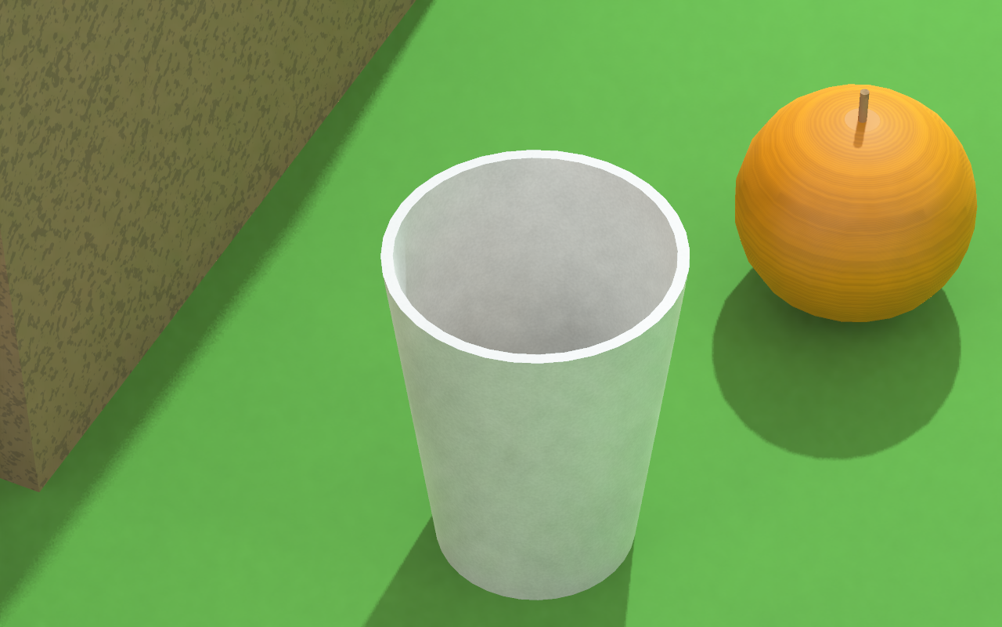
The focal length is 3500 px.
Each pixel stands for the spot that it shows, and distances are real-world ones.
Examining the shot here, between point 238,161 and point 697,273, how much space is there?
13.6 centimetres

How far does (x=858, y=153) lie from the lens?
0.957 meters

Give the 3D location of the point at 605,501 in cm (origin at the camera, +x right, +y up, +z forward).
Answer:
(2.7, -4.8, 89.9)

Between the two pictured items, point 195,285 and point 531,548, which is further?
point 195,285

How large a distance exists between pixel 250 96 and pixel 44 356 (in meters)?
0.116

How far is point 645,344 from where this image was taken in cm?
85.7

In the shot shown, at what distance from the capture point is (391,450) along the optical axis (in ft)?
3.159

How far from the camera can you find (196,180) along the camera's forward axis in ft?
3.238

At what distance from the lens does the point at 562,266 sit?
918 mm

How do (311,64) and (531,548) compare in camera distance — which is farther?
(311,64)

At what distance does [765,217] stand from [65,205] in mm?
194

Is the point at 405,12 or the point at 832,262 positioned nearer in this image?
the point at 832,262

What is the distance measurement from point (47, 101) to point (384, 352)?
14.7cm

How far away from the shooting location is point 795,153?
3.157 ft

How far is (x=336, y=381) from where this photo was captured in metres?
0.982

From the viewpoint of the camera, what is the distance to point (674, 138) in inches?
41.48

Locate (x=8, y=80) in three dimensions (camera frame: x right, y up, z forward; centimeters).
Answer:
(-12.2, 5.7, 86.3)
